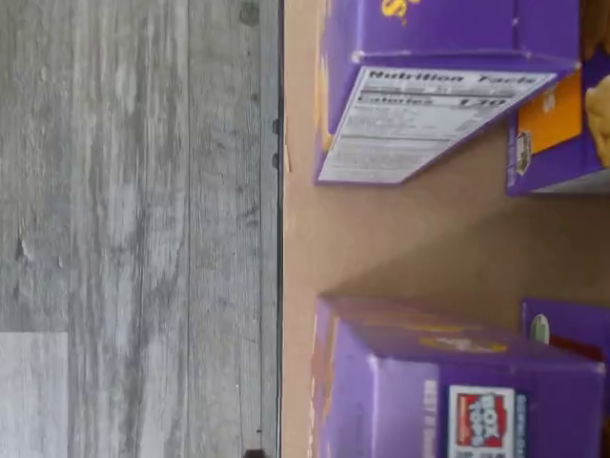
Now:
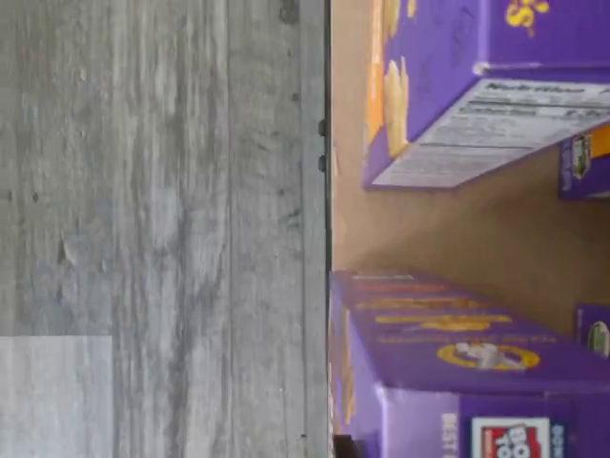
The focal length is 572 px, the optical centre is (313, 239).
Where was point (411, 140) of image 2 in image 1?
[332, 132]
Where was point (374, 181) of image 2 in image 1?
[320, 177]
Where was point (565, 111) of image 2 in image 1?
[459, 100]
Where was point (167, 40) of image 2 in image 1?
[127, 39]
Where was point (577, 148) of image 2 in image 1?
[520, 144]
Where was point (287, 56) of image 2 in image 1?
[246, 57]
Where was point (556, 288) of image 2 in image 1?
[499, 284]
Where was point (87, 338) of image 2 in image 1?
[42, 334]
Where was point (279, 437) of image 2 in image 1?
[235, 432]
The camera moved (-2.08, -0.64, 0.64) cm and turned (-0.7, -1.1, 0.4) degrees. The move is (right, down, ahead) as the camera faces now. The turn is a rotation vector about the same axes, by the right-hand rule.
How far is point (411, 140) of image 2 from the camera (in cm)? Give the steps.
Match in image 1: (332, 132)
Lens distortion: small
Corrected for the turn = (332, 132) rotated by (0.7, 1.1, -0.4) degrees = (342, 124)
Disparity in x = 342 − 411 = -69 px
Pixels from centre = 342 − 313 = 29 px
Depth = (focal length × move right − pixels from centre × move ahead) ÷ disparity = (572 × (-2.08) − 29 × 0.64) ÷ (-69) = (-1189.76 − 18.56) ÷ (-69) = -1208.32 ÷ (-69) = 17.5 cm
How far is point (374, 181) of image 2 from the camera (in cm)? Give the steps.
Match in image 1: (320, 177)
Lens distortion: small
Corrected for the turn = (320, 177) rotated by (0.7, 1.1, -0.4) degrees = (331, 170)
Disparity in x = 331 − 374 = -43 px
Pixels from centre = 331 − 313 = 18 px
Depth = (focal length × move right − pixels from centre × move ahead) ÷ disparity = (572 × (-2.08) − 18 × 0.64) ÷ (-43) = (-1189.76 − 11.52) ÷ (-43) = -1201.28 ÷ (-43) = 27.9 cm
